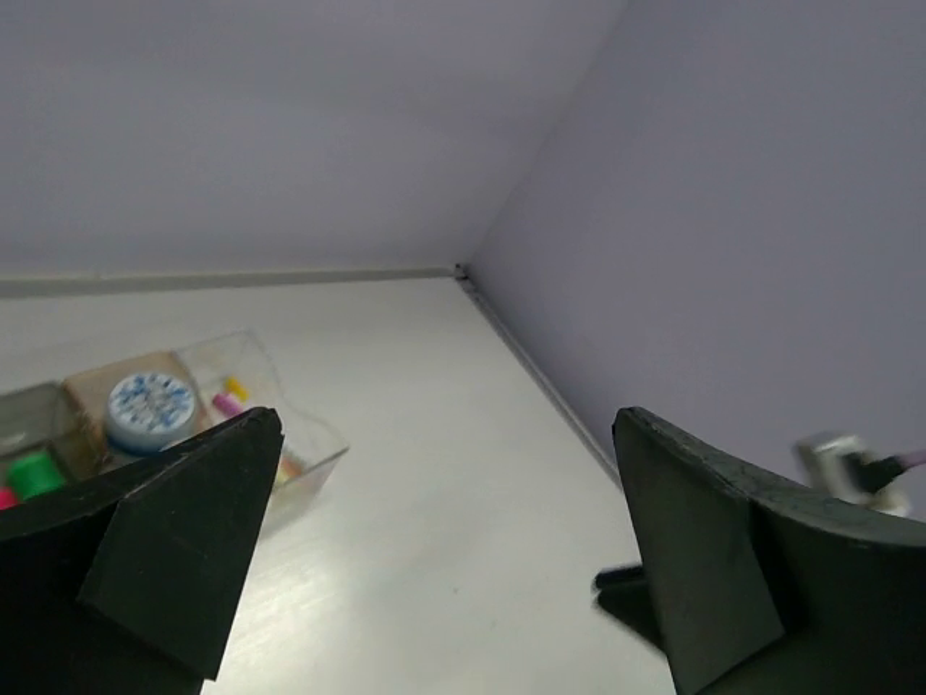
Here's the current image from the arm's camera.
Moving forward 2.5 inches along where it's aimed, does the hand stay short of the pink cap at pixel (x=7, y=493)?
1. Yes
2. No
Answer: 1.
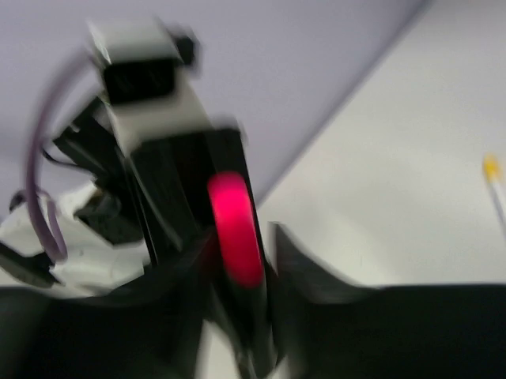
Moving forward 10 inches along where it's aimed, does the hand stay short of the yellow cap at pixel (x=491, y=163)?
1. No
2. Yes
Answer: 1.
